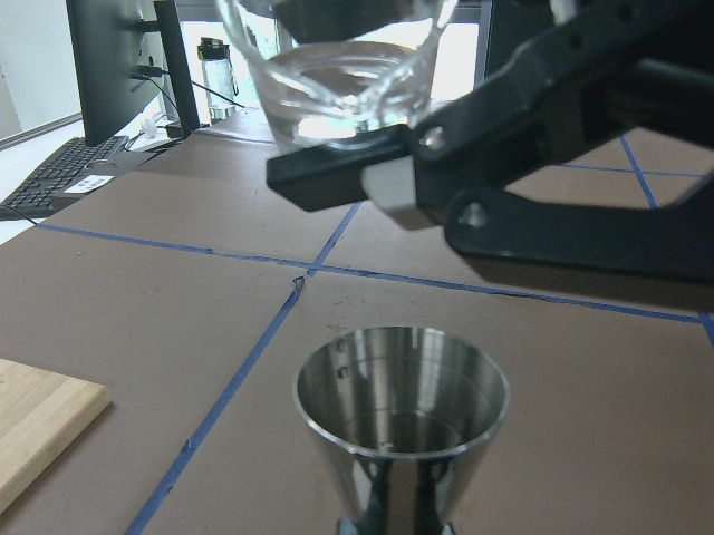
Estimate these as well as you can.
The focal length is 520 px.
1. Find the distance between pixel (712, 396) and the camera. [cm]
about 41.1 centimeters
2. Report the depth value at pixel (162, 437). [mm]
about 386 millimeters
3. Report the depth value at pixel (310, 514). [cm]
about 33.2 centimeters
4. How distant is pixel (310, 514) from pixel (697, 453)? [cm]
about 27.4 centimeters
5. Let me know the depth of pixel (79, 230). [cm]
about 67.7 centimeters
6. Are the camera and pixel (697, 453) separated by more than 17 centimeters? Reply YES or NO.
YES
